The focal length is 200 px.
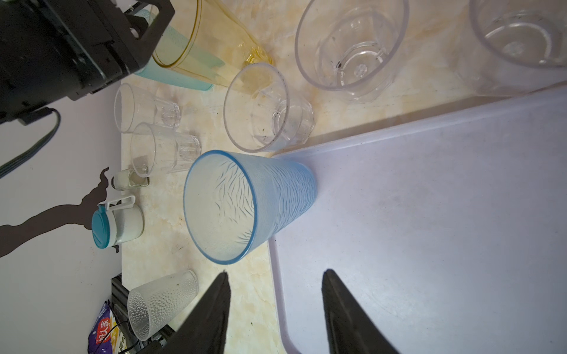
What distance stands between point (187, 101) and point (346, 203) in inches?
13.80

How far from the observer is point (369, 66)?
8.74 inches

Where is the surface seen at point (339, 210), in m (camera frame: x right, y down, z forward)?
(0.078, 0.047, 0.240)

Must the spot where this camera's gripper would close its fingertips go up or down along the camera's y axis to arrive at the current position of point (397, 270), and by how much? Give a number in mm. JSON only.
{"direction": "down", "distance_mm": 51}

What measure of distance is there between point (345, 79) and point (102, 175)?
70.9 centimetres

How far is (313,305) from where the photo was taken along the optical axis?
26.2 centimetres

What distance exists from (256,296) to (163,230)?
0.277 meters

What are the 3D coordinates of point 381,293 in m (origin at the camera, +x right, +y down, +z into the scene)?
(0.117, 0.129, 0.219)

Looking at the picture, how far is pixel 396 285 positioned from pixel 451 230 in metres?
0.077

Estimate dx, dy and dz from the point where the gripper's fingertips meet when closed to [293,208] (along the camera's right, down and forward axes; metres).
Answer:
(0.018, -0.015, 0.093)

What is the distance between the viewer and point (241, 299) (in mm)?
333

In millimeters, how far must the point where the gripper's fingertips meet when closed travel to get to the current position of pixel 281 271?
214

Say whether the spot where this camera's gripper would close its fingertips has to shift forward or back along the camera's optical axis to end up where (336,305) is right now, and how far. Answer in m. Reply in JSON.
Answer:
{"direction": "back", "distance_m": 0.020}

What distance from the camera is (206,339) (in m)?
0.065

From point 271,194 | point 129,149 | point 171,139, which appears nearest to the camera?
point 271,194

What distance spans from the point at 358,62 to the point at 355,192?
14.0 cm

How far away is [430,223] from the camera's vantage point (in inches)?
7.64

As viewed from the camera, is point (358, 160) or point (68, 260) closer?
point (358, 160)

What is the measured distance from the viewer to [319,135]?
256 mm

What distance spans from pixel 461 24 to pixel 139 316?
574 mm

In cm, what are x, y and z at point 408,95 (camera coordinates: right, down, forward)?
(13.7, -7.0, 20.4)

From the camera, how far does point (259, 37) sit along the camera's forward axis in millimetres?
302

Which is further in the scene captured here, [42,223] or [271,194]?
[42,223]

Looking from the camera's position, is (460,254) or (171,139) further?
(171,139)

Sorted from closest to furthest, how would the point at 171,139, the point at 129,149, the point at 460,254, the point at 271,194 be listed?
the point at 271,194, the point at 460,254, the point at 171,139, the point at 129,149

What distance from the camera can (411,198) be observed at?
20.2 cm

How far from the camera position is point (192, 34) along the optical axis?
0.562 feet
